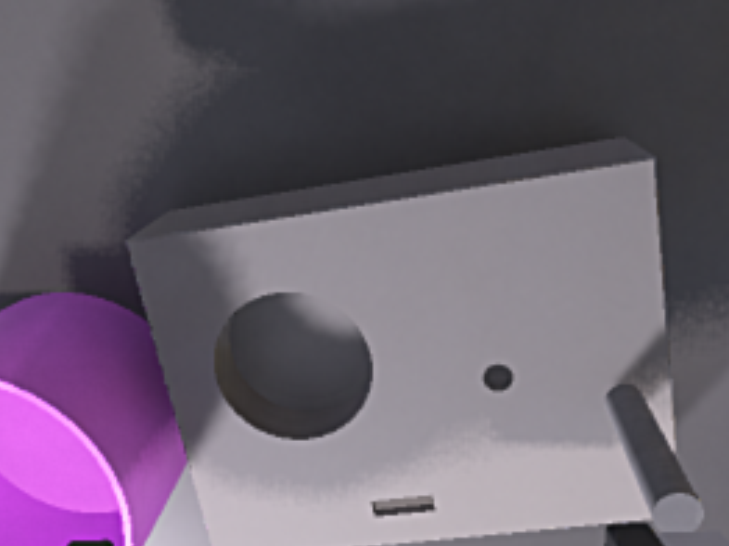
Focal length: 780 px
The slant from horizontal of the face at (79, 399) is 89°.
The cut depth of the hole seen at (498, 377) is 0.004m.
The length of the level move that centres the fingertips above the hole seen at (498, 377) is 0.023m.
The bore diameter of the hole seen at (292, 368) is 0.037m.
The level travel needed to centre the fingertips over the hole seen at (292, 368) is 0.024m.
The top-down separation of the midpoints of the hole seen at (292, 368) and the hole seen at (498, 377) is 0.047m.
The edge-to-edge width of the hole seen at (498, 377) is 0.007m.
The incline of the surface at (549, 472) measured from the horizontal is 0°.
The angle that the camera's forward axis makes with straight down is 19°.
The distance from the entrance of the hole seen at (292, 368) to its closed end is 0.014m.
